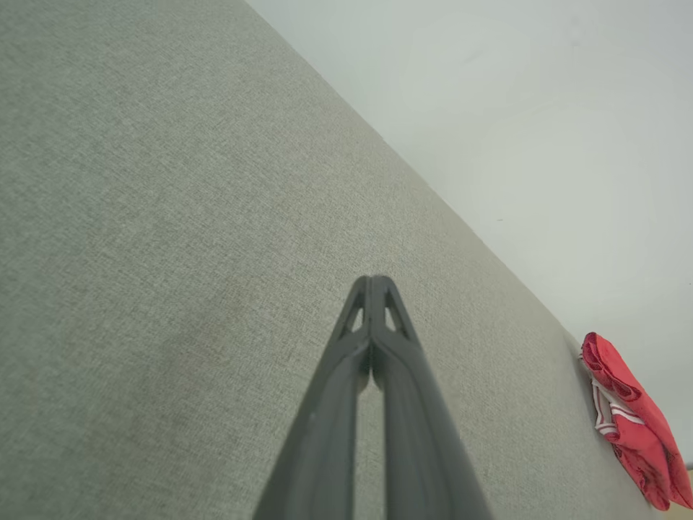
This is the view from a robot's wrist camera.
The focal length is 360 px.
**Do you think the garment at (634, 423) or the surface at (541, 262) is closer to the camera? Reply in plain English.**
The garment at (634, 423), it seems.

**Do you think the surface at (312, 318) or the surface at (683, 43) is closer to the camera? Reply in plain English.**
The surface at (312, 318), it seems.

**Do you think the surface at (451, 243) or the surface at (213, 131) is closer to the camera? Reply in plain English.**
The surface at (213, 131), it seems.

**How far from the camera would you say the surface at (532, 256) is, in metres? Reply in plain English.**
I'd estimate 0.680m.

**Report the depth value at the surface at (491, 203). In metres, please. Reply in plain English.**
The depth is 0.622m.

